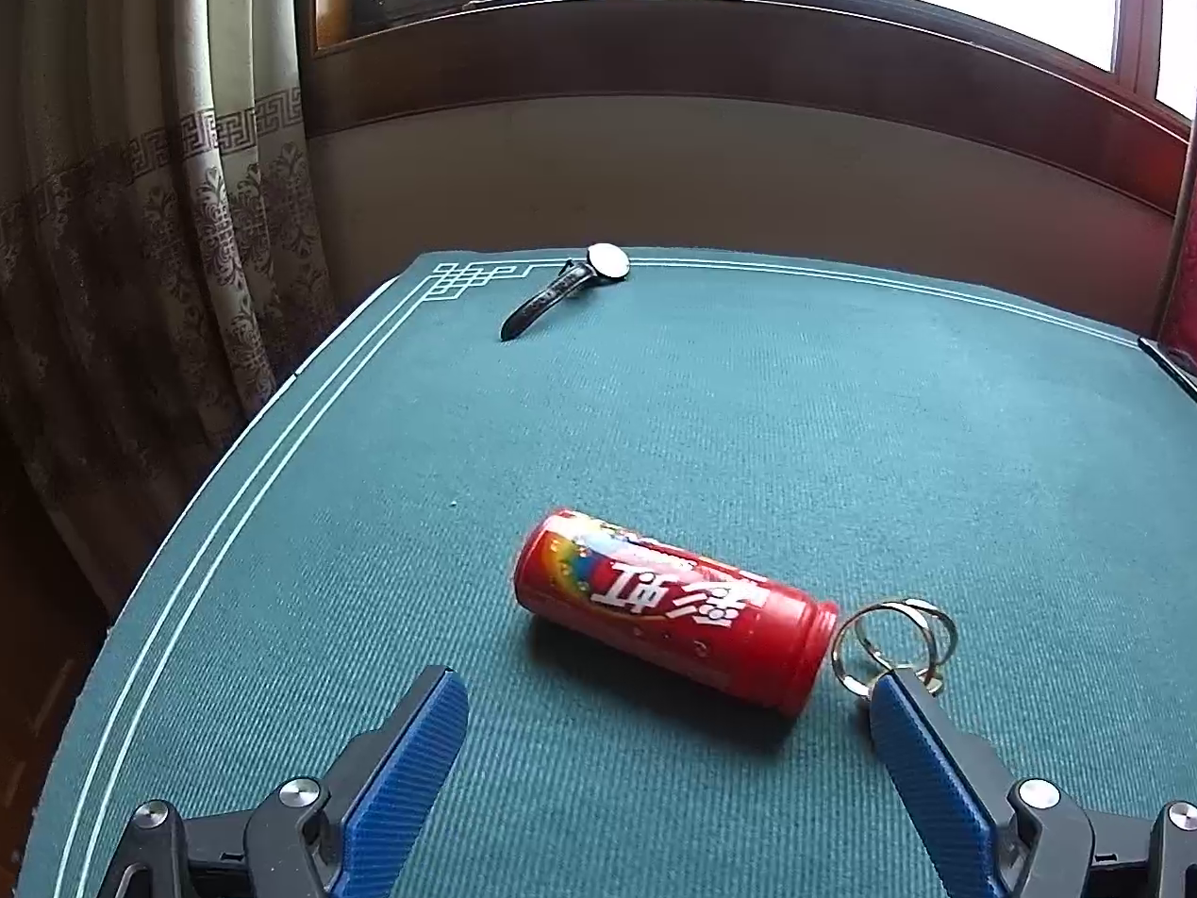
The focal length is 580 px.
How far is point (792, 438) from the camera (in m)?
0.25
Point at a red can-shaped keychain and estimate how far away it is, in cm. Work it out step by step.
Pixel: (672, 609)
Endpoints: (520, 550), (820, 665)
Span in pixels = sqrt((820 - 520)**2 + (665 - 550)**2) = 321 px
Physical span ~ 8.9 cm
Depth = focal length * physical span / span in pixels = 580 * 8.9 / 321 = 16.1 cm
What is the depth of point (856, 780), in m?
0.14
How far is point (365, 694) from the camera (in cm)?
15.6
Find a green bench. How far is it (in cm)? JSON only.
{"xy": [758, 400], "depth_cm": 26.9}
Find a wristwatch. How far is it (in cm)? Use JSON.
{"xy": [569, 288], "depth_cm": 33.0}
